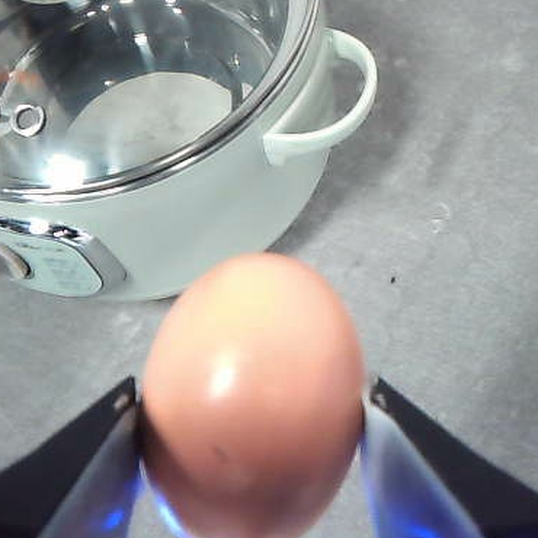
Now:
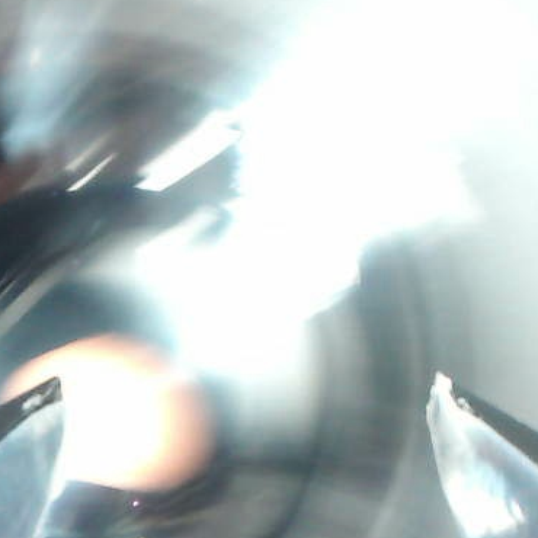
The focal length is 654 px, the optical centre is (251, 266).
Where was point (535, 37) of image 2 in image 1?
out of view
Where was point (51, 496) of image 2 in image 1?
on the gripper
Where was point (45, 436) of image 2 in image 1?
on the gripper
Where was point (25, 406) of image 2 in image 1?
on the gripper
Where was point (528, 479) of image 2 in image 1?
on the gripper
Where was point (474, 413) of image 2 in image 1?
on the gripper
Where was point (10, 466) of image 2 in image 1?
on the gripper
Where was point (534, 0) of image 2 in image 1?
out of view
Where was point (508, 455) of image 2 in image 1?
on the gripper
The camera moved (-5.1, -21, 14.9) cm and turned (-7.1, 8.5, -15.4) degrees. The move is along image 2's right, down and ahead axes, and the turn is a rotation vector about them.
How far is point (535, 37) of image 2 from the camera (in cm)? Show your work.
Match in image 1: out of view, so can't triangulate
Depth ≈ 36.0 cm
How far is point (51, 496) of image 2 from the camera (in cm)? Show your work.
Match in image 1: it moves with the camera, so can't triangulate
Depth ≈ 10.4 cm
